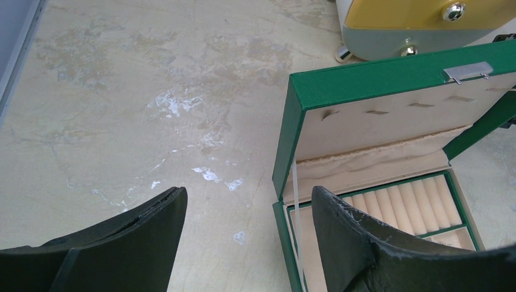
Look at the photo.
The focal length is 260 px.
Looking from the bottom of the picture upward, is the shiny metal ball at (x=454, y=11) seen later than the box lid? Answer: yes
Suppose the arm on whichever side of the frame is closer handles the box lid. Is that the right-side arm? Answer: yes
Which side of the image, left or right, is nearer to the box lid? Answer: right
For someone behind the camera facing the same way, is the shiny metal ball on their left-hand side? Answer: no
To measure how far the shiny metal ball is from the gripper, holding the tape's zero end at the shiny metal ball, which way would the tape run as seen from the camera, right or left? Answer: left
